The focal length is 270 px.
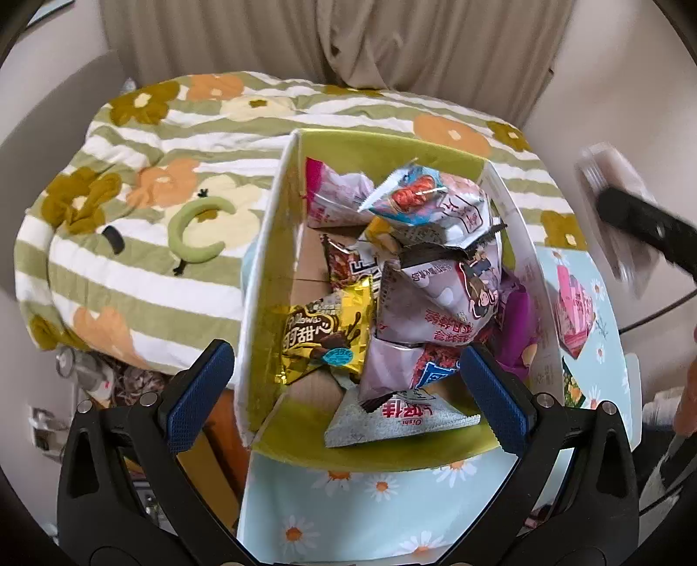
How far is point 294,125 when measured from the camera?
2.336 feet

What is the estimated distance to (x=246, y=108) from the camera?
27.91 inches

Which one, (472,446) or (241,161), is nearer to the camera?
(472,446)

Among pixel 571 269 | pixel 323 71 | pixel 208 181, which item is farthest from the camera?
pixel 323 71

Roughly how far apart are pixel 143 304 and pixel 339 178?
1.582 feet

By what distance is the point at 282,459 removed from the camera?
0.117m

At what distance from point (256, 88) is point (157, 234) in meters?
0.654

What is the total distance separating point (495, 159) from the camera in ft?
2.527

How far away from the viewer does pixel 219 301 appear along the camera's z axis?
0.464 metres

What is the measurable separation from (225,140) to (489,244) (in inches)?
29.99

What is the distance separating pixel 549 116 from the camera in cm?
83.8

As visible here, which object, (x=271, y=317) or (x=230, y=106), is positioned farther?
(x=230, y=106)

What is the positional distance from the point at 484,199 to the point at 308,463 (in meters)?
0.214

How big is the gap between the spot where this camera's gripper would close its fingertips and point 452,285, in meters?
0.070

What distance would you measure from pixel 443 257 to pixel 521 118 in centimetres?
144.1

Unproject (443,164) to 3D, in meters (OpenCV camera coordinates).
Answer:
(0.112, -0.123, 0.287)

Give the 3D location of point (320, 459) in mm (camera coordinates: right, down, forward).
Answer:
(-16, 112, 128)

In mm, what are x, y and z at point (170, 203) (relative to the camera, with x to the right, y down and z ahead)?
(-445, -162, 552)

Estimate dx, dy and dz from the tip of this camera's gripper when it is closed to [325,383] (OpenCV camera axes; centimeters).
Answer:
(-2.1, 7.2, 10.0)

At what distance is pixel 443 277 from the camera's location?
0.151m

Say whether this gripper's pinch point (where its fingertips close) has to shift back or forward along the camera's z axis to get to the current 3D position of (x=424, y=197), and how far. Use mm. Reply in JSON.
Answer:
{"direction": "forward", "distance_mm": 44}

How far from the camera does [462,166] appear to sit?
0.286 metres

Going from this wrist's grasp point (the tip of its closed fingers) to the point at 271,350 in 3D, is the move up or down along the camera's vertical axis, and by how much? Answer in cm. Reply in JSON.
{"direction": "down", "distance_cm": 2.9}

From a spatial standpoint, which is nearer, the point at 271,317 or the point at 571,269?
the point at 271,317

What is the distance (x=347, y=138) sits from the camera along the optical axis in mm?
261

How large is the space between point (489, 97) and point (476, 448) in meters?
1.411

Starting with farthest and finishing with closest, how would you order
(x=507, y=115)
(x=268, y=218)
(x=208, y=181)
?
1. (x=507, y=115)
2. (x=208, y=181)
3. (x=268, y=218)
